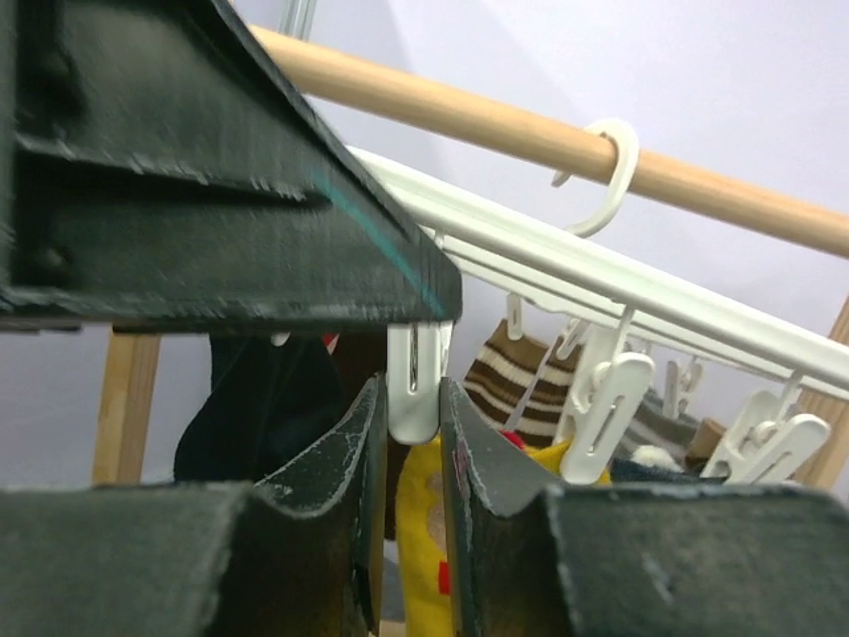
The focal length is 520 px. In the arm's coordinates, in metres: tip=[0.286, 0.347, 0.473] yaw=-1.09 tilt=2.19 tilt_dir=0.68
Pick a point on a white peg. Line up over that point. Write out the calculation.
White peg: pixel (413, 356)
Where the gripper would land: (415, 392)
Offset right in the image: about -0.004 m
Offset up in the image: about -0.004 m
Image right, in the arm's axes = (cos(yaw), sin(yaw)) = (cos(-1.09), sin(-1.09)) = (0.462, -0.887)
Image up, in the arm's axes = (-sin(yaw), cos(yaw)) = (0.887, 0.462)
Move = offset right * image right + offset up * image up = -0.004 * (0.462, -0.887) + (-0.004) * (0.887, 0.462) = (-0.005, 0.002) m
Goal = tip + move = (0.286, 0.347) + (-0.005, 0.002) = (0.281, 0.349) m
Length of the move = sqrt((-0.005)^2 + 0.002^2) = 0.005 m
Lined up already (within 0.02 m)? 0.005 < 0.02, so yes
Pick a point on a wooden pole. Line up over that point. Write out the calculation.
Wooden pole: pixel (531, 130)
Where the gripper would land: (415, 392)
Offset right in the image: about 0.042 m
Offset up in the image: about 0.193 m
Image right, in the arm's axes = (cos(yaw), sin(yaw)) = (cos(-1.09), sin(-1.09)) = (0.462, -0.887)
Image up, in the arm's axes = (-sin(yaw), cos(yaw)) = (0.887, 0.462)
Move = offset right * image right + offset up * image up = 0.042 * (0.462, -0.887) + 0.193 * (0.887, 0.462) = (0.191, 0.052) m
Goal = tip + move = (0.286, 0.347) + (0.191, 0.052) = (0.477, 0.399) m
Length of the move = sqrt(0.191^2 + 0.052^2) = 0.198 m
Lined up already (within 0.02 m)? 0.198 >= 0.02, so no
